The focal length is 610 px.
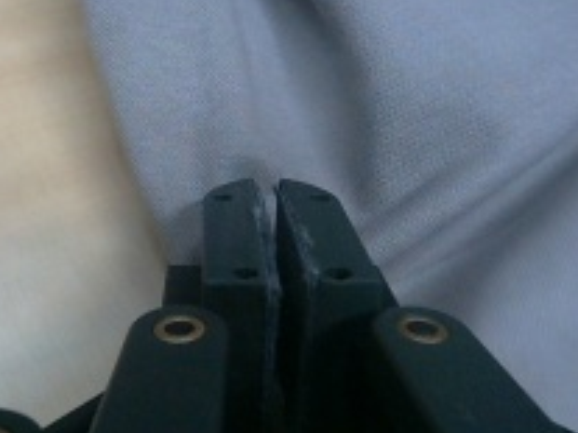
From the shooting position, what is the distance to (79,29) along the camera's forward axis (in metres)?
0.131

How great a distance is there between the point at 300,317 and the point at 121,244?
0.046m

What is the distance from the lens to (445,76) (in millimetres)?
136

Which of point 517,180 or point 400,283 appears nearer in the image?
point 400,283

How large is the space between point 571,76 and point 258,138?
7.7 centimetres

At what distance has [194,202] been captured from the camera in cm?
10.3

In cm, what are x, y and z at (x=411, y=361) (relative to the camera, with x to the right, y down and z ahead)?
(1.3, 1.6, 6.9)

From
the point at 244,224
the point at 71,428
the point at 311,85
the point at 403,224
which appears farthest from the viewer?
the point at 311,85

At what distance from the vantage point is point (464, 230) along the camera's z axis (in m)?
0.119

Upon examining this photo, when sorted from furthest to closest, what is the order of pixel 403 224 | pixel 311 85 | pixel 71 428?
pixel 311 85 > pixel 403 224 > pixel 71 428

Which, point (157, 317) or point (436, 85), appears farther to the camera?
point (436, 85)

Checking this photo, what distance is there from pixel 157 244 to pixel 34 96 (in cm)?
4.7

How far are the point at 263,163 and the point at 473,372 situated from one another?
62mm

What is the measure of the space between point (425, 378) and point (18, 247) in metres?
0.079

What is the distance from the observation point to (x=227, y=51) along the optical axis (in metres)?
0.129

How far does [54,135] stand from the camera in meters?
0.122

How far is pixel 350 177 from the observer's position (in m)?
0.121

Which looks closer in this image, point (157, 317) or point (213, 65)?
point (157, 317)

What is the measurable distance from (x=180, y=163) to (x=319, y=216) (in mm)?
29

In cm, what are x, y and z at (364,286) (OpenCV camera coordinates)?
(0.9, 0.9, 8.0)

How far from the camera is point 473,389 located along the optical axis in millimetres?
65

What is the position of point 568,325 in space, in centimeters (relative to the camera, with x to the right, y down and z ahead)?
(4.6, 1.8, 10.8)

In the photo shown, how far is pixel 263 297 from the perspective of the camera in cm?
7.8
